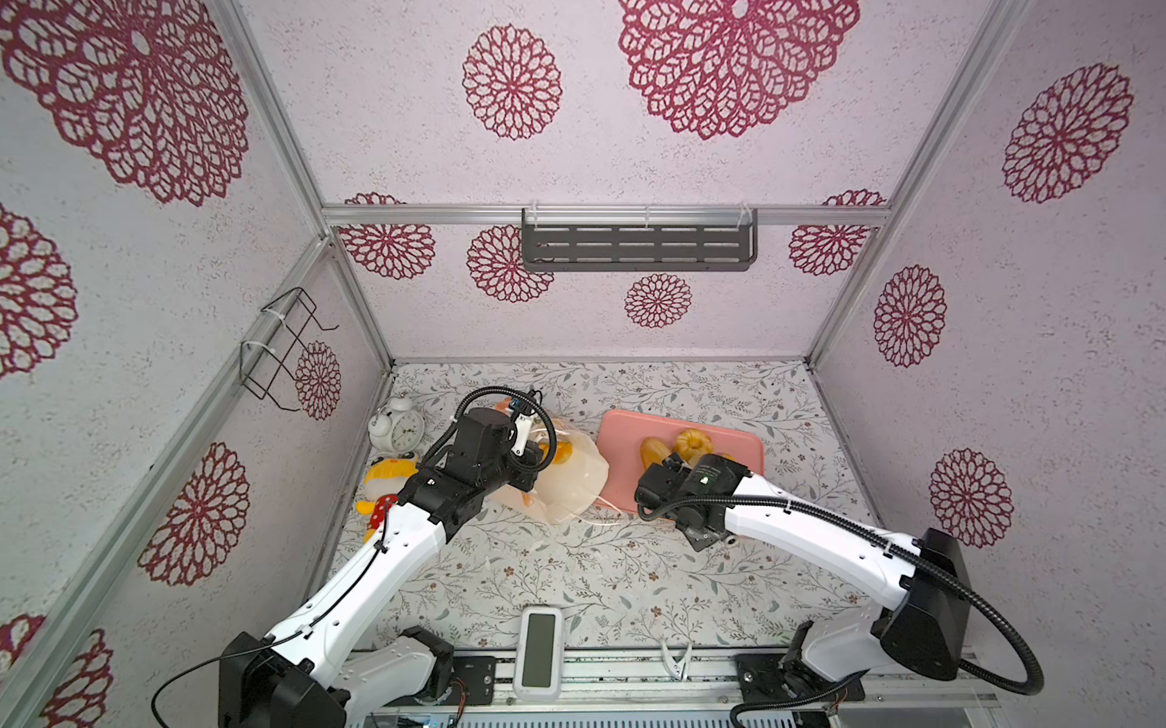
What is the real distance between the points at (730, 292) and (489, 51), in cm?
72.3
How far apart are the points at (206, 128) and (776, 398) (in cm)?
123.5
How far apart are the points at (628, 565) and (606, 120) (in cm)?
83.7
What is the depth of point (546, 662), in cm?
73.7
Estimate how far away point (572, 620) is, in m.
0.823
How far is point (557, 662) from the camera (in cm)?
74.1
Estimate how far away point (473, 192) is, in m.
0.928
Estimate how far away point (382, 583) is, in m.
0.455
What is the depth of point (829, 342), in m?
1.207
